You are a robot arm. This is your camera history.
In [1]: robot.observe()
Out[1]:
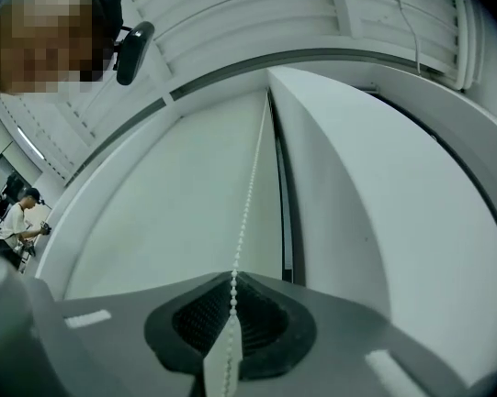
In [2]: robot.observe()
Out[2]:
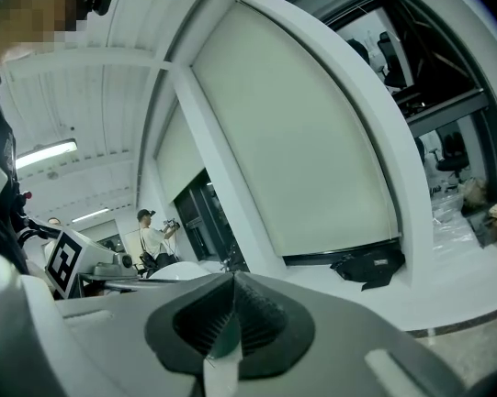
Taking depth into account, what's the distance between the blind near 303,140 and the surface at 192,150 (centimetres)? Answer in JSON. {"result_cm": 109.5}
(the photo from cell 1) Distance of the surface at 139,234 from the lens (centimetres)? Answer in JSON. {"result_cm": 26.9}
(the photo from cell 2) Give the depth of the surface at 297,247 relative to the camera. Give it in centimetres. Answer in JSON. {"result_cm": 78.7}
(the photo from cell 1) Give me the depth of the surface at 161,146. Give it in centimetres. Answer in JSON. {"result_cm": 65.5}
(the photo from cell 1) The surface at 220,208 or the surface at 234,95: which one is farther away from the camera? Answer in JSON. {"result": "surface at 234,95"}
